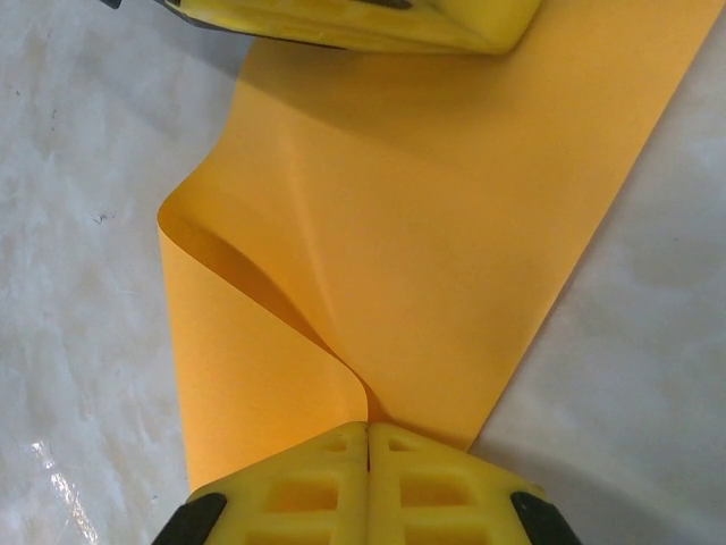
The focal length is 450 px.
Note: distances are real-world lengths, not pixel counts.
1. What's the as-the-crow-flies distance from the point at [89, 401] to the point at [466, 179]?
5.6 inches
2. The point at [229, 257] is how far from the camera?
4.5 inches
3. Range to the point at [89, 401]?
5.9 inches
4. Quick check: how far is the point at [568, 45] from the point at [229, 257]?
3.4 inches
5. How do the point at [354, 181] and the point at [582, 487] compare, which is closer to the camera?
The point at [582, 487]
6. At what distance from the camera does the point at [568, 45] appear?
3.2 inches
